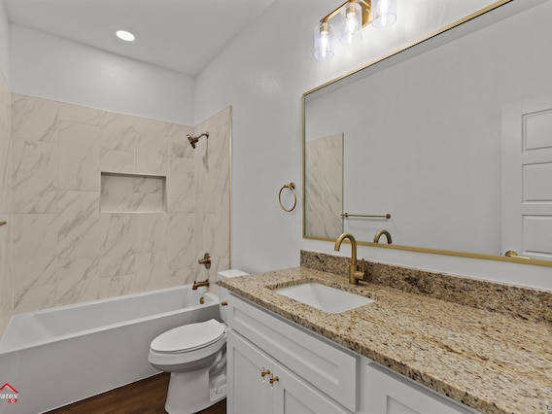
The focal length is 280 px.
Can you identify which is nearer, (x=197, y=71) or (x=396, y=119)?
(x=396, y=119)

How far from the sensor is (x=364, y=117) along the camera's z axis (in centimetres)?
137

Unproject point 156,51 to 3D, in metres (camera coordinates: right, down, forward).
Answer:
(-1.08, -1.41, 2.59)

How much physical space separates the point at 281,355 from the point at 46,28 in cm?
297

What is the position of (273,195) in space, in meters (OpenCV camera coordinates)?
(-0.02, -0.08, 1.94)

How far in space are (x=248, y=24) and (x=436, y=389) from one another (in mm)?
2458

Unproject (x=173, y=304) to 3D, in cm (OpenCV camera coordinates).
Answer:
(-102, 98, 284)

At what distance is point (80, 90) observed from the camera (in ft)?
8.13

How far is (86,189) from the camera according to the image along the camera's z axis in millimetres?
2515

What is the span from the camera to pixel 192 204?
121 inches

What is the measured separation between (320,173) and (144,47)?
2.08 meters

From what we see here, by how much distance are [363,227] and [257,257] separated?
37.6 inches

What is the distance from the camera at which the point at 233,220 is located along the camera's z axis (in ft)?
7.83

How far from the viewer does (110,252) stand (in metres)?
2.62

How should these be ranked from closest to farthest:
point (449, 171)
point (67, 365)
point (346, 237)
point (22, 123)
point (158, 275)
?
point (449, 171)
point (346, 237)
point (67, 365)
point (22, 123)
point (158, 275)

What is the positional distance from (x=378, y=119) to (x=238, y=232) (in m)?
1.42

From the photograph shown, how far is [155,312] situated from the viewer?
274 centimetres

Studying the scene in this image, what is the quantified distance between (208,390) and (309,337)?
137 centimetres

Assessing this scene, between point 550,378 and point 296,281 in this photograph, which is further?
point 296,281

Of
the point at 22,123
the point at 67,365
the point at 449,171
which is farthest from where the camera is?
the point at 22,123

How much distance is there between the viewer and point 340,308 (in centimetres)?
126

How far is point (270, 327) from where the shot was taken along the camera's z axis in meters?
1.06

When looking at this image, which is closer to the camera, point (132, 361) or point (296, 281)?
point (296, 281)
